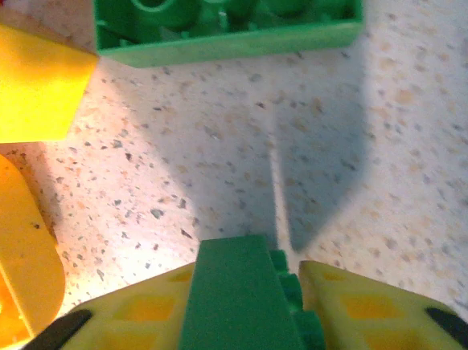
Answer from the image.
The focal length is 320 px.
- lateral delta fingertips to the brick at (238, 294)
[m] Leave out the unit. Count right as positive.
= -0.004
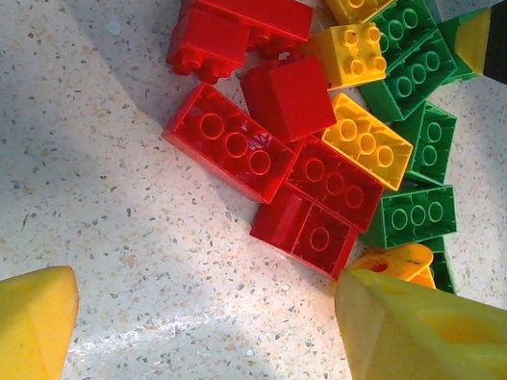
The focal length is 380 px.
- lateral delta fingertips to the red brick at (228, 141)
[m] Leave out the unit. Positive means right.
= 0.011
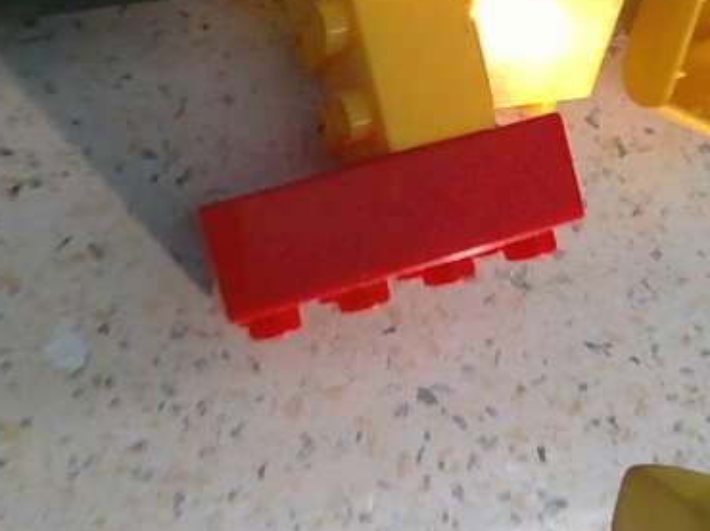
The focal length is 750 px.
- lateral delta fingertips to the red studded plastic brick at (390, 229)
[m] Leave out the unit. Positive means right.
= 0.016
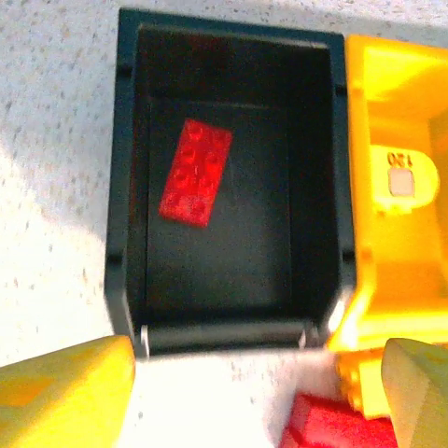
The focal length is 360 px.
- lateral delta fingertips to the black bin at (127, 188)
[m] Leave out the unit. Count right as positive.
= -0.060
